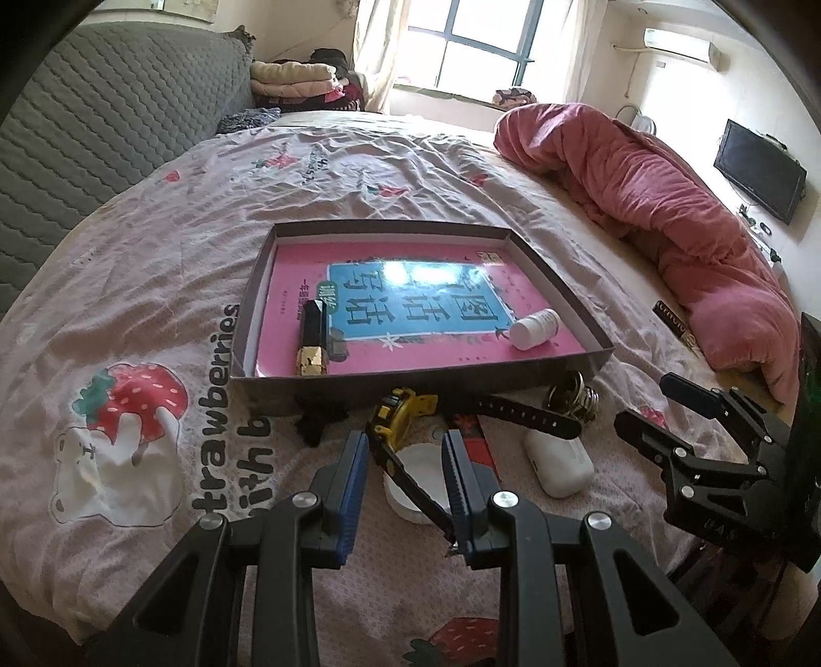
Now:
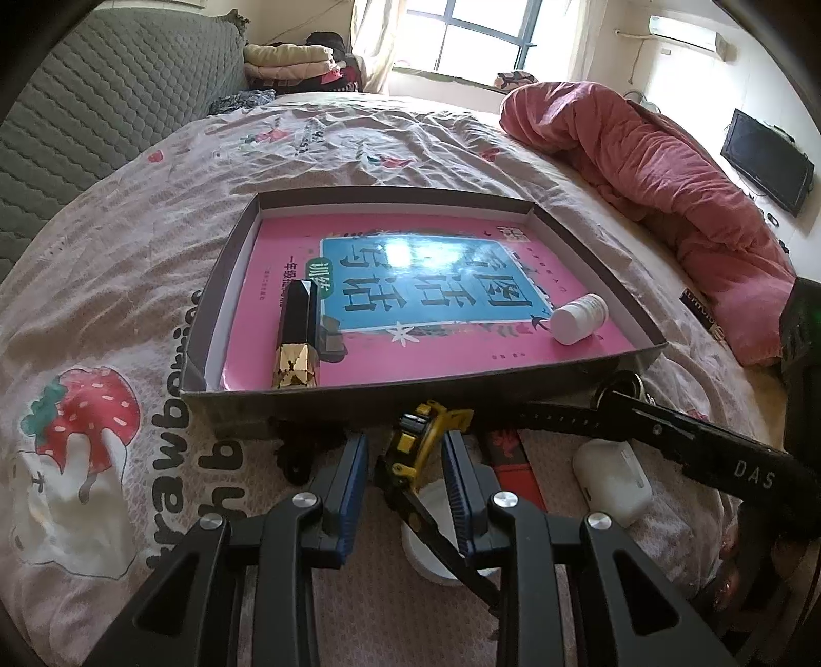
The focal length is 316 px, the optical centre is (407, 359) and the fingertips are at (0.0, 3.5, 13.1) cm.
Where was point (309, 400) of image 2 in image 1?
[322, 384]
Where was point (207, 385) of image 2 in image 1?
[245, 374]
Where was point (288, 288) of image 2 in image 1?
[304, 306]
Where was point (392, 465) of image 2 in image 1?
[375, 427]
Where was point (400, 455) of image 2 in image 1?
[380, 420]
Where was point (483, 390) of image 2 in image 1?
[446, 380]
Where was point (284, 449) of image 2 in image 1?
[302, 421]
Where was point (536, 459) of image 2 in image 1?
[492, 436]
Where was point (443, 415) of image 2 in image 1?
[413, 397]
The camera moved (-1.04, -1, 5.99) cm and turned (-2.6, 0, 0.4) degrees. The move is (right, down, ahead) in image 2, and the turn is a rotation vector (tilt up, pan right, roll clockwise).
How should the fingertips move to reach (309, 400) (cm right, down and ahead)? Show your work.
In image 1: (322, 384)
Lens distortion: small
With the camera's turn undone = (322, 384) rotated by (2.6, 0, -0.4) degrees = (322, 370)
Shift in y = 370 - 400 = -30 px
Pixels from centre = 370 - 359 = 11 px
Depth = (focal length * move down - pixels from centre * move ahead) / shift = (316 * (-1) - 11 * 5.99) / (-30) = (-316 - 65.89) / (-30) = -381.89 / (-30) = 12.7 cm
Right of the camera ≈ -4.1 cm
Down from the camera ≈ 1.7 cm
From the fingertips = (right, down, depth) - fingertips = (-4.1, 1.7, 12.7) - (0.0, 3.5, 13.1) = (-4.1, -1.8, -0.4) cm
Between the fingers? maybe
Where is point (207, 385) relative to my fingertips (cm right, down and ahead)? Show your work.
In image 1: (245, 374)
Lens distortion: too large to triangulate
Depth by eye ≈ 13.3 cm
Right of the camera ≈ -9.9 cm
Down from the camera ≈ 1.3 cm
From the fingertips = (right, down, depth) - fingertips = (-9.9, 1.3, 13.3) - (0.0, 3.5, 13.1) = (-9.9, -2.2, 0.2) cm
Between the fingers? no
